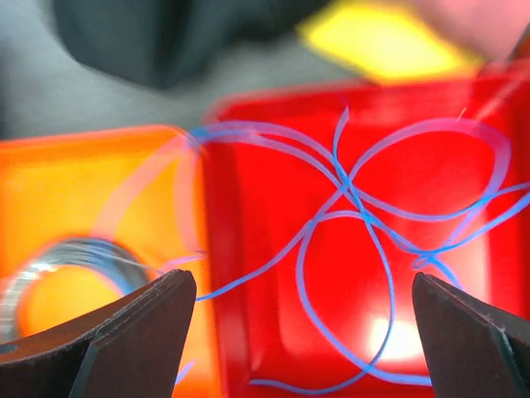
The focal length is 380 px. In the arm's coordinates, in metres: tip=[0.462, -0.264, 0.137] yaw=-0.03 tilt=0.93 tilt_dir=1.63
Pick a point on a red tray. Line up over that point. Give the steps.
Red tray: pixel (264, 193)
Going straight down, the gripper lands at: (321, 270)
Error right in the image ≈ -0.039 m
Error up in the image ≈ 0.051 m
Image right, in the arm's axes = (cos(yaw), sin(yaw)) = (cos(-0.03), sin(-0.03)) = (1.000, -0.030)
Image up, in the arm's axes = (-sin(yaw), cos(yaw)) = (0.030, 1.000)
Move = error right · image right + error up · image up = -0.039 · (1.000, -0.030) + 0.051 · (0.030, 1.000) = (-0.037, 0.052) m
New position = tip + move = (0.462, -0.264) + (-0.037, 0.052) = (0.425, -0.212) m
Distance to move = √((-0.037)² + 0.052²) = 0.064 m
Lined up already (within 0.02 m)? 0.064 ≥ 0.02, so no
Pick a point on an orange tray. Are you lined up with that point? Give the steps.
Orange tray: pixel (61, 182)
Going straight down, the gripper lands at: (321, 270)
Error right in the image ≈ -0.189 m
Error up in the image ≈ 0.062 m
Image right, in the arm's axes = (cos(yaw), sin(yaw)) = (cos(-0.03), sin(-0.03)) = (1.000, -0.030)
Image up, in the arm's axes = (-sin(yaw), cos(yaw)) = (0.030, 1.000)
Move = error right · image right + error up · image up = -0.189 · (1.000, -0.030) + 0.062 · (0.030, 1.000) = (-0.187, 0.068) m
New position = tip + move = (0.462, -0.264) + (-0.187, 0.068) = (0.275, -0.196) m
Distance to move = √((-0.187)² + 0.068²) = 0.199 m
Lined up (within 0.02 m)? 0.199 ≥ 0.02, so no
